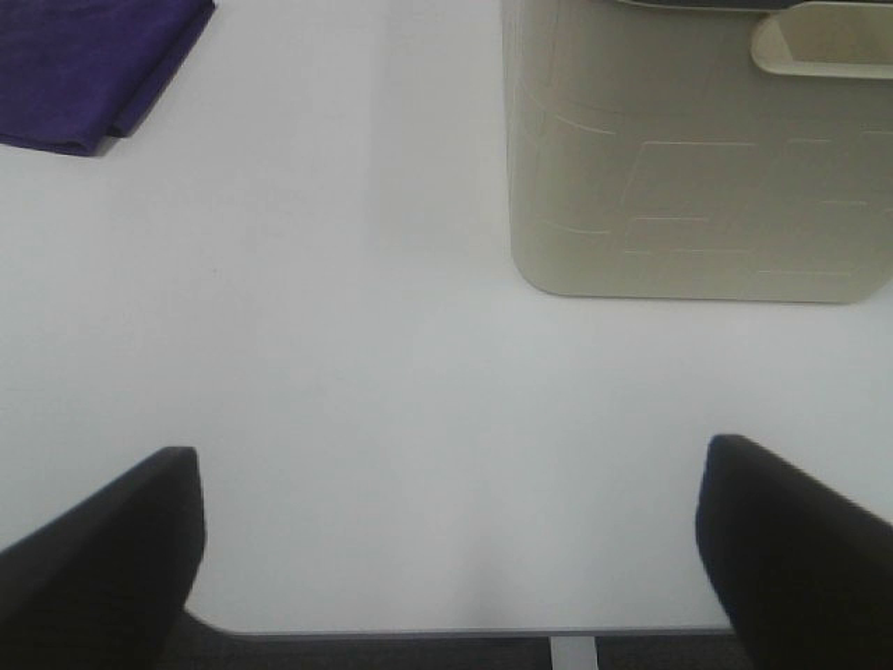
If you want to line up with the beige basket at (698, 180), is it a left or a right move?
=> Right.
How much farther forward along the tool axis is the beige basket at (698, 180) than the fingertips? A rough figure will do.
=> Approximately 0.21 meters.
